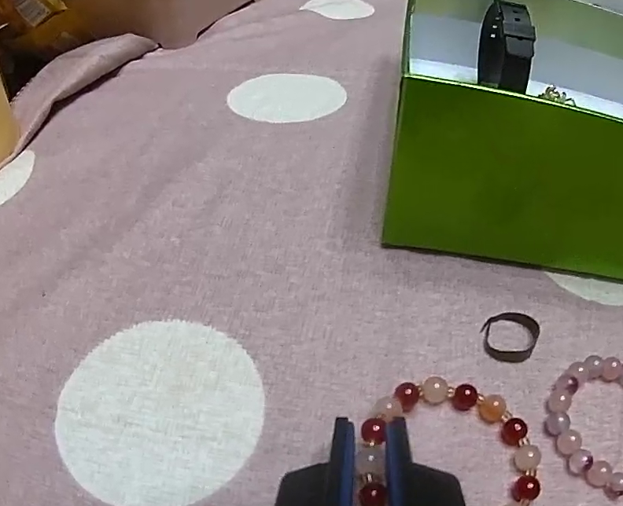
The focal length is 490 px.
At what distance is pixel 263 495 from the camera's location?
12.3 cm

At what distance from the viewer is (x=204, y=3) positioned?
1.211 feet

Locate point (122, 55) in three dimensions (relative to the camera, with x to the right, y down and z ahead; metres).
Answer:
(-0.146, -0.152, 0.328)

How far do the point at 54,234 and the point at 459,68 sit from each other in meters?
0.282

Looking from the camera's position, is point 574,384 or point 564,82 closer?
point 574,384

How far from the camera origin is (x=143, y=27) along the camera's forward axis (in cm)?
35.2

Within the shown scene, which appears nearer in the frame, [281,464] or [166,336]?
[281,464]

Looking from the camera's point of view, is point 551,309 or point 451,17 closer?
point 551,309

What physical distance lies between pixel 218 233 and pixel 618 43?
1.002 ft

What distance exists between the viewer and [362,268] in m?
0.185

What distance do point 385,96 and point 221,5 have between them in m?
0.212

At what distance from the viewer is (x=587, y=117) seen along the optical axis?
0.436 ft

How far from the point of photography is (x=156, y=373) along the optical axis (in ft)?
0.499

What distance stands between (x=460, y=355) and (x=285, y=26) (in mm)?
337

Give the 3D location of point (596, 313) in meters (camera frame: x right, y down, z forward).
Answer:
(0.113, 0.022, 0.167)

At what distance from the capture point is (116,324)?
16.7 centimetres

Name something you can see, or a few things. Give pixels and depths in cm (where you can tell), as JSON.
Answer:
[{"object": "red-and-peach bead bracelet", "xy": [449, 457]}, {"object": "small dark ring", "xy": [511, 336]}, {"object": "pink polka-dot cloth", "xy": [130, 249], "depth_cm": 19.4}, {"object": "green box", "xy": [602, 202], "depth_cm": 15.3}, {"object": "pale pink bead bracelet", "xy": [620, 427]}]

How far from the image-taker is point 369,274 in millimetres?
183
